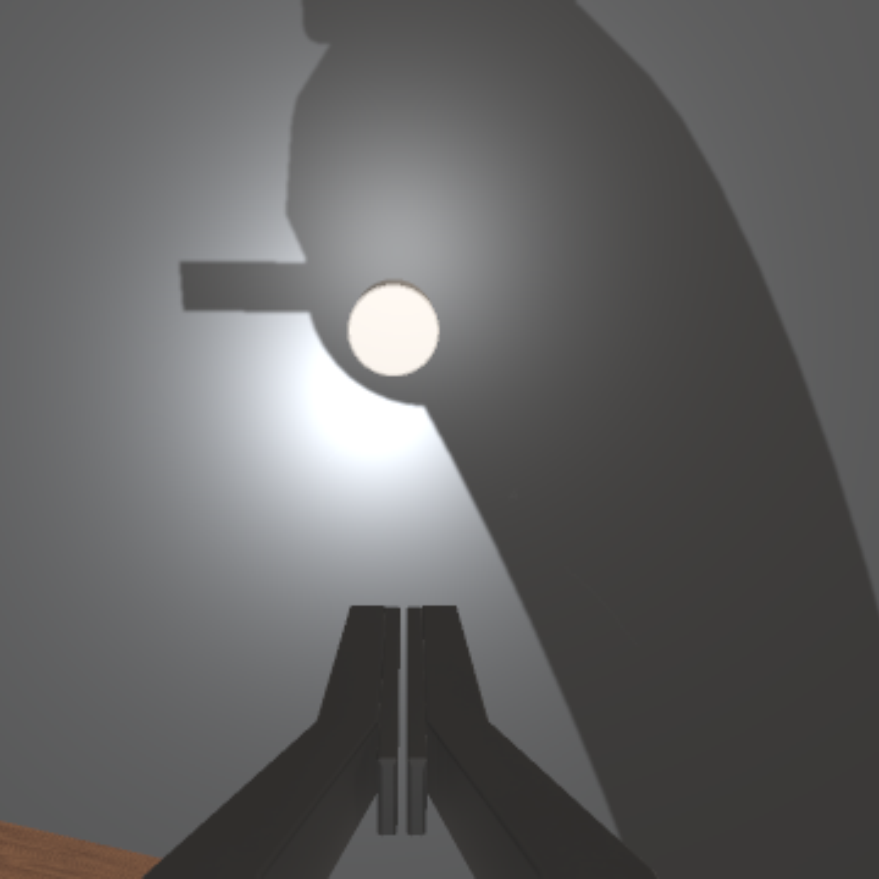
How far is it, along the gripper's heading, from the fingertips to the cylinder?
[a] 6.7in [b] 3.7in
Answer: [b] 3.7in
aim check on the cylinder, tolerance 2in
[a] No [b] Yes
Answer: [b] Yes
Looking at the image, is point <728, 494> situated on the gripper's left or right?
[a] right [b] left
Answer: [a] right
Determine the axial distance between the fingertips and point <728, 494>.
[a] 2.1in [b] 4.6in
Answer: [b] 4.6in
